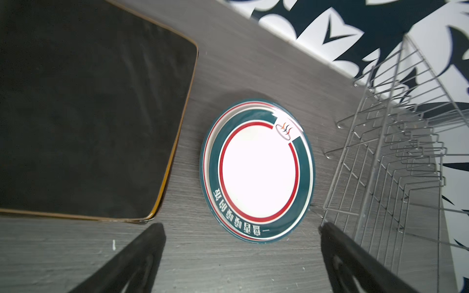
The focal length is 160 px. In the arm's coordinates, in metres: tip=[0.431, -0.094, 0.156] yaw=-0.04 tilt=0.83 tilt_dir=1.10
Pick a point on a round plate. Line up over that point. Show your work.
Round plate: pixel (258, 172)
Spot straight below the gripper: (194, 208)
Gap right in the picture ≈ 0.095 m
Gap up in the picture ≈ 0.047 m
Picture right, in the arm's axes = (cos(yaw), sin(yaw)) = (cos(-0.04), sin(-0.04)) = (0.999, -0.040)
Picture up, in the arm's axes = (-sin(yaw), cos(yaw)) = (0.040, 0.999)
Move = gap right × picture right + gap up × picture up = 0.095 × (0.999, -0.040) + 0.047 × (0.040, 0.999) = (0.097, 0.043) m
New position = tip + move = (0.431, -0.094) + (0.097, 0.043) = (0.528, -0.051) m
Length of the move = √(0.097² + 0.043²) = 0.106 m
Already lined up (within 0.02 m)? 0.106 ≥ 0.02, so no
